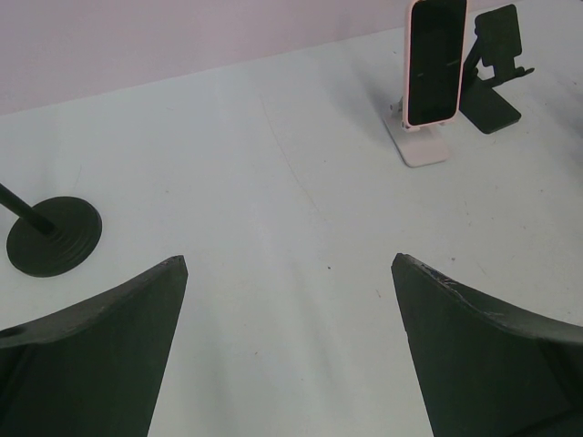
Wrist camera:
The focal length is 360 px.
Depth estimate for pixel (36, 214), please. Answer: 16.7in
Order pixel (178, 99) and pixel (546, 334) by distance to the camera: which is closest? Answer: pixel (546, 334)
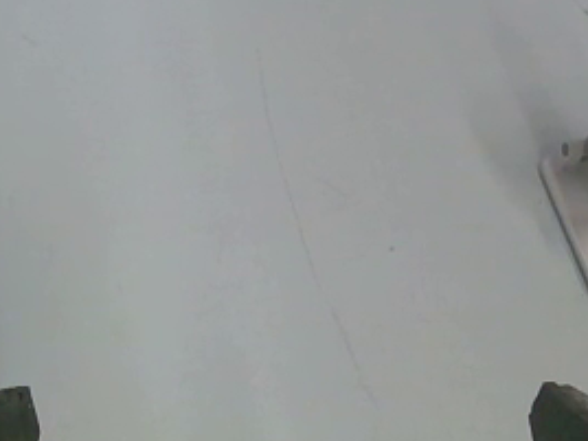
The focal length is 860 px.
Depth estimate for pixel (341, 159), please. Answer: 21.1in
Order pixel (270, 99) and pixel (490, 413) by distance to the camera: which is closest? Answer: pixel (490, 413)
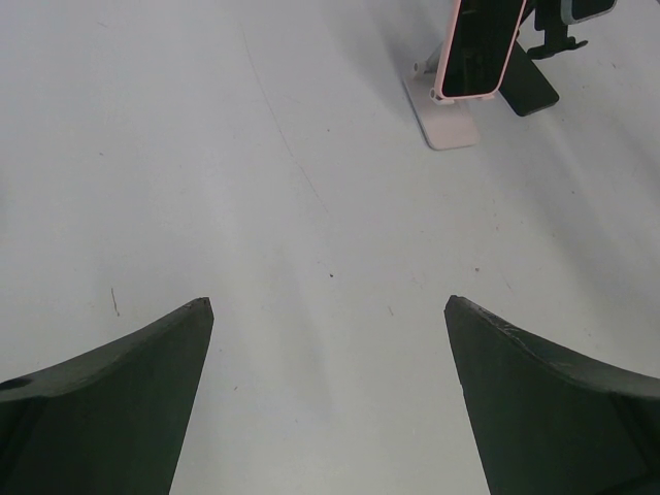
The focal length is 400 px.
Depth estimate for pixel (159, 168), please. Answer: 15.0in
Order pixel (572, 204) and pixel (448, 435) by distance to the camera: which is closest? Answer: pixel (448, 435)
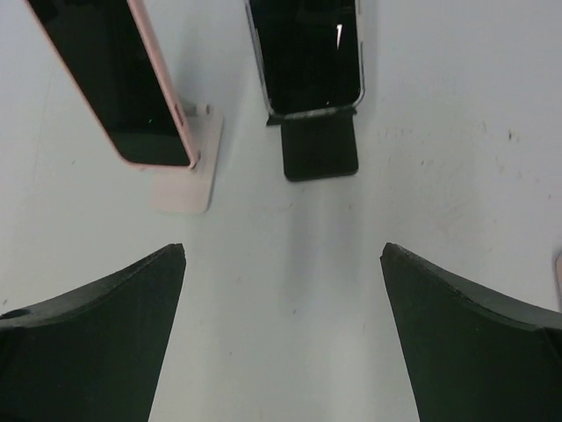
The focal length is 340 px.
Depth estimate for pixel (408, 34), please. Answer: 13.4in
